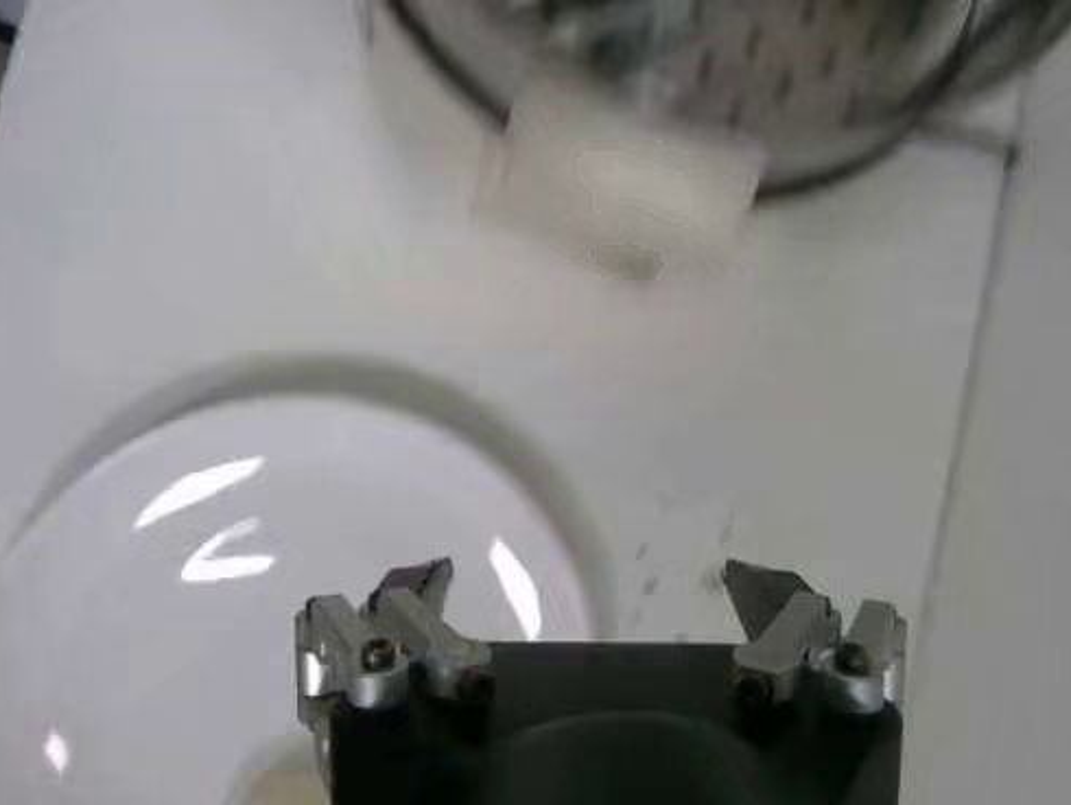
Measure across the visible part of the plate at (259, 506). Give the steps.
Real size ≈ 19.4 cm
Edge pixels: (150, 434), (305, 753)
Apparent size = √((305 - 150)² + (753 - 434)²) = 355 px
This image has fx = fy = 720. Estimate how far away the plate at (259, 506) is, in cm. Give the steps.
Depth = focal length · real size / apparent size = 720 · 19.4 / 355 = 39.3 cm
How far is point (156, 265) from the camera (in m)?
0.393
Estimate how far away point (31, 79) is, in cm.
38.5
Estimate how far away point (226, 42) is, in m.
0.405
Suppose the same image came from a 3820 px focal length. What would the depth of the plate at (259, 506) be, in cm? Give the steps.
Depth = focal length · real size / apparent size = 3820 · 19.4 / 355 = 208.8 cm
